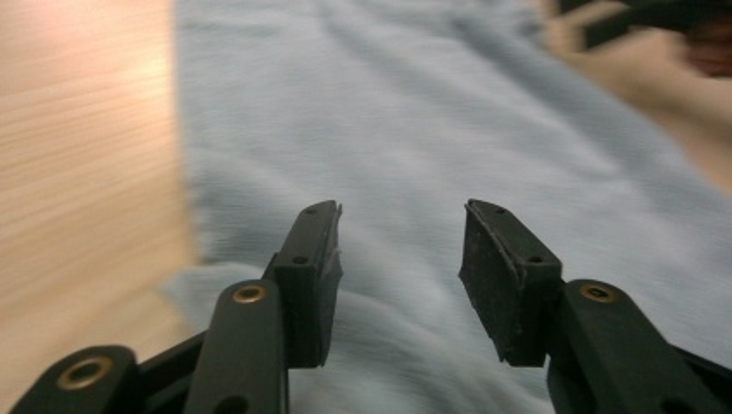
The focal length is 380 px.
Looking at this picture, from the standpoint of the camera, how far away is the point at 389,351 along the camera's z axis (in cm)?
15.6

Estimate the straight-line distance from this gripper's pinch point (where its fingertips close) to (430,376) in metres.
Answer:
0.075

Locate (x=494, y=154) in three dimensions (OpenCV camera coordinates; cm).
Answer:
(8.4, -3.5, 24.6)

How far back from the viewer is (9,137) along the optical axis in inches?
6.91

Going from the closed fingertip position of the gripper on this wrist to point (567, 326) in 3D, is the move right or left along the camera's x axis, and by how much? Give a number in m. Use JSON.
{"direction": "right", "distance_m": 0.026}

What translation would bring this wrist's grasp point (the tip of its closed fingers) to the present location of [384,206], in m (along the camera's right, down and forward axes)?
(0.000, -0.008, 0.087)

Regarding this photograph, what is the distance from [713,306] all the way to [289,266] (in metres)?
0.255

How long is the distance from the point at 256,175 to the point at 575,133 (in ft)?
0.767

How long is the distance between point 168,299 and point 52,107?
12.8cm

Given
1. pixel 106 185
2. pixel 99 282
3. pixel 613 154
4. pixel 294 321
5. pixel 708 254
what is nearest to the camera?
pixel 294 321

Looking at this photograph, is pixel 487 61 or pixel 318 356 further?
pixel 487 61

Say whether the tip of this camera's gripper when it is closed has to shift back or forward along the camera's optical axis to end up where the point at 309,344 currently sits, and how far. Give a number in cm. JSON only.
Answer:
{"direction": "back", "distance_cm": 3.7}

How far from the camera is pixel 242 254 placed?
16.7cm

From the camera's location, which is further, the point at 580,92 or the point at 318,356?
the point at 580,92

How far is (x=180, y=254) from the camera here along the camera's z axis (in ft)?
0.526

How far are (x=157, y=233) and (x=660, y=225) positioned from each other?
294mm

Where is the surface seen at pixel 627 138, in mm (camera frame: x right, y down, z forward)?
(206, -54, 293)

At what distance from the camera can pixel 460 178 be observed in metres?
0.226

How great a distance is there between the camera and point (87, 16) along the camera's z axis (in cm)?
24.0

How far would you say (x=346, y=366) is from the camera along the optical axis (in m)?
0.148

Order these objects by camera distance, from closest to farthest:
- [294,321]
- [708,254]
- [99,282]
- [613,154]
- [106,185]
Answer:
[294,321]
[99,282]
[106,185]
[708,254]
[613,154]

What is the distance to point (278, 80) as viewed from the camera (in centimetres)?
24.4

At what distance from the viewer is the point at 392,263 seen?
18.2cm

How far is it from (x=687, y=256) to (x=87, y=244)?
0.324 m

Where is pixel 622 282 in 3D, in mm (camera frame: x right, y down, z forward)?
(140, 41, 204)

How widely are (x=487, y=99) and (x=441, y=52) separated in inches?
2.44
